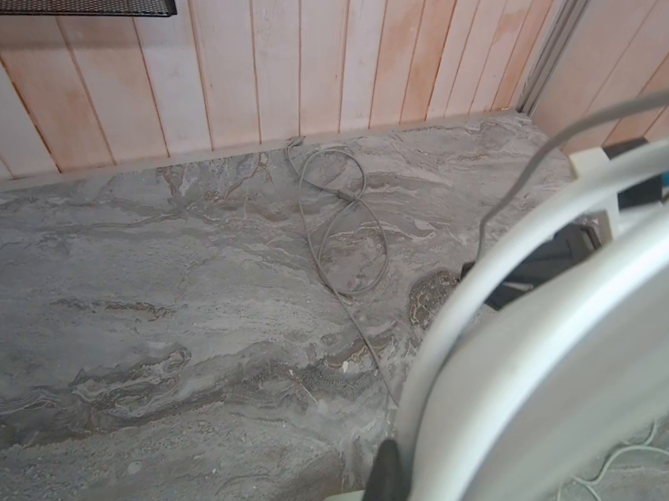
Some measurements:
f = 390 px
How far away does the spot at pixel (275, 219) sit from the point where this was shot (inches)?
23.6 inches or so.
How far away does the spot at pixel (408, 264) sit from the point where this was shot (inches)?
22.5 inches or so.
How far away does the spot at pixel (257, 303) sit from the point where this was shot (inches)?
20.5 inches or so.
